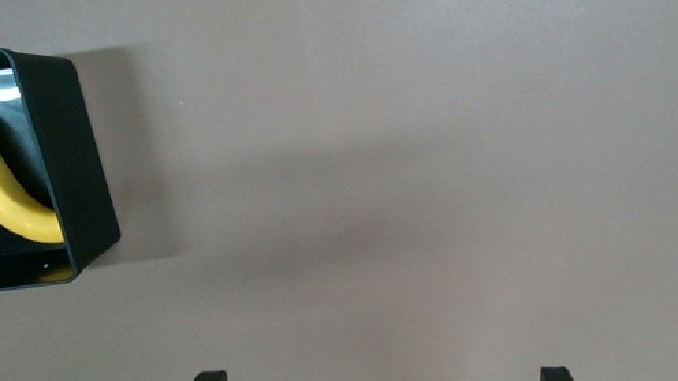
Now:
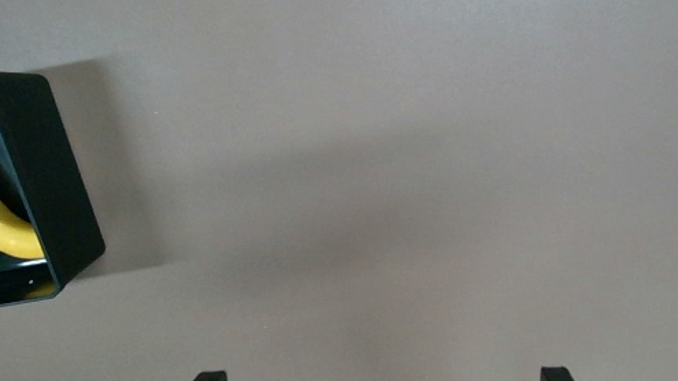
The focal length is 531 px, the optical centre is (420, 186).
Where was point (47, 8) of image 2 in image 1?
out of view
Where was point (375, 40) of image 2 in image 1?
[404, 42]
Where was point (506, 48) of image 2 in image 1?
[533, 57]
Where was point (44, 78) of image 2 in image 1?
[71, 62]
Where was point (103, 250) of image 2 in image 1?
[118, 238]
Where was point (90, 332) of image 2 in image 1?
[99, 319]
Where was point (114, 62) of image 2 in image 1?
[142, 50]
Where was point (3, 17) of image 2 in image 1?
[35, 0]
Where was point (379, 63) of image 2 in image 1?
[406, 65]
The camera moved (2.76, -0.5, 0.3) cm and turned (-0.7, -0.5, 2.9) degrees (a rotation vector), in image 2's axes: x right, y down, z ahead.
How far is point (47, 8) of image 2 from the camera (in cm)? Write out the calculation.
In image 1: out of view, so can't triangulate
Depth by eye ≈ 57.5 cm
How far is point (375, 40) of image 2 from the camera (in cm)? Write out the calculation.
In image 1: (404, 42)
Lens distortion: small
Corrected for the turn = (404, 42) rotated by (0.7, 0.5, -2.9) degrees = (401, 36)
Parallax in x = 401 − 375 = 26 px
Pixels from centre = 401 − 420 = -19 px
Depth = (focal length × move right − pixels from centre × move ahead) ÷ parallax = (531 × 2.76 − (-19) × 0.3) ÷ 26 = (1465.56 − (-5.7)) ÷ 26 = 1471.26 ÷ 26 = 56.6 cm
